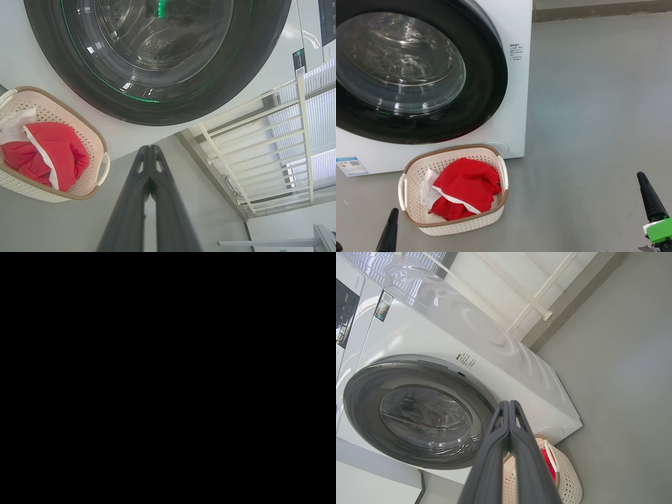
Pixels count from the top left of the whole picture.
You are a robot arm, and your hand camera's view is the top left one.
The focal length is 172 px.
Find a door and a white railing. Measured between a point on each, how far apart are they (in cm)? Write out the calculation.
Door: at (240, 69), depth: about 35.1 cm
White railing: at (306, 140), depth: about 156.1 cm
Offset across the image: about 131.8 cm
Depth offset = 156.1 - 35.1 = 121.0 cm
Total distance = sqrt(offset across the image^2 + depth offset^2) = sqrt(131.8^2 + 121.0^2) = 178.9 cm
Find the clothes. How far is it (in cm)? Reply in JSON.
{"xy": [51, 150], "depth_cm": 38.3}
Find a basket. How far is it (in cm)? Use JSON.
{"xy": [12, 180], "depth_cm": 33.2}
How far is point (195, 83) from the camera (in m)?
0.388
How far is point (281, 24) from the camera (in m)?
0.288
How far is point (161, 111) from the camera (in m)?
0.429
